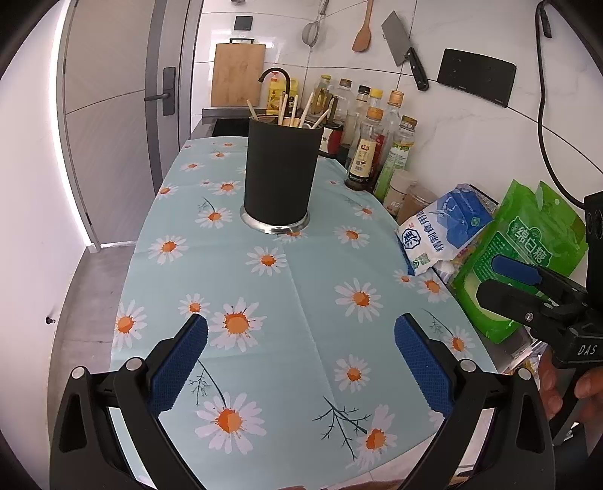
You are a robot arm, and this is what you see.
will need to grip the black cup, how wide is it
(A) 5.2 centimeters
(B) 9.9 centimeters
Answer:
B
From where this photo was taken, how far away is the cutting board?
(A) 84.1 centimeters
(B) 175.8 centimeters
(C) 367.5 centimeters
(D) 40.2 centimeters
Answer:
A
